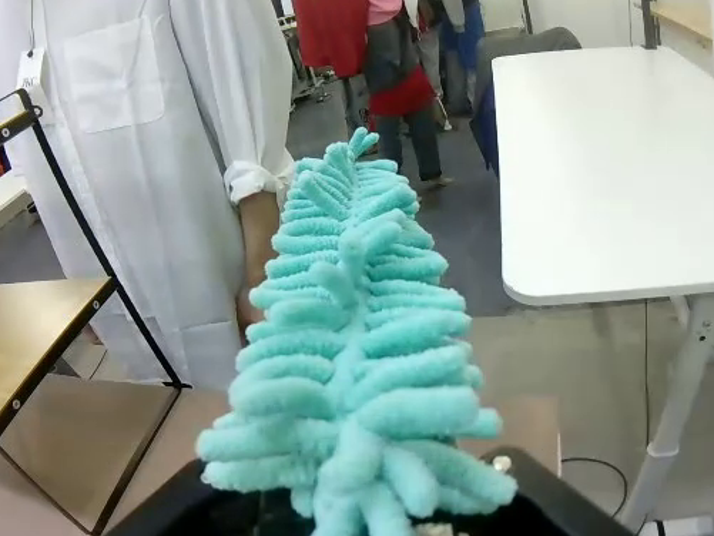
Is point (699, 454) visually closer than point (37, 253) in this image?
Yes

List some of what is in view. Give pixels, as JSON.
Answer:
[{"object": "fluffy teal duster", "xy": [358, 331]}]

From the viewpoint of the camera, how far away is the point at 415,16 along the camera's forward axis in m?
2.109

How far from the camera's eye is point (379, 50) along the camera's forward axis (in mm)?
2109

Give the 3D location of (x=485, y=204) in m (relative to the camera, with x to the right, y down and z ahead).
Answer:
(0.611, -0.299, 2.374)

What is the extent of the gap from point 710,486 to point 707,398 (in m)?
0.303

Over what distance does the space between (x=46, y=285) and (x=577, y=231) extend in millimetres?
638

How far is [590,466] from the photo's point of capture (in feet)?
3.816

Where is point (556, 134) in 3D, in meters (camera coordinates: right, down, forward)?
(0.371, -0.245, 0.879)

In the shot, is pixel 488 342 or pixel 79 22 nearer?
pixel 79 22

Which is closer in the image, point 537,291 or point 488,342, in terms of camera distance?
point 537,291

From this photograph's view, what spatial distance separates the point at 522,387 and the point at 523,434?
44.22 inches

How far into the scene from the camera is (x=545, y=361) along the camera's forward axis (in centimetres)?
150.7

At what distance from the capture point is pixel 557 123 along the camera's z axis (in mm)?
921

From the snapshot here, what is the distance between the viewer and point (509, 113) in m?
1.017

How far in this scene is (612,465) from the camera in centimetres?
114.7

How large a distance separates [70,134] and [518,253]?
604 mm

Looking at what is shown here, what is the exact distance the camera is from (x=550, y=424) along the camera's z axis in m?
0.401
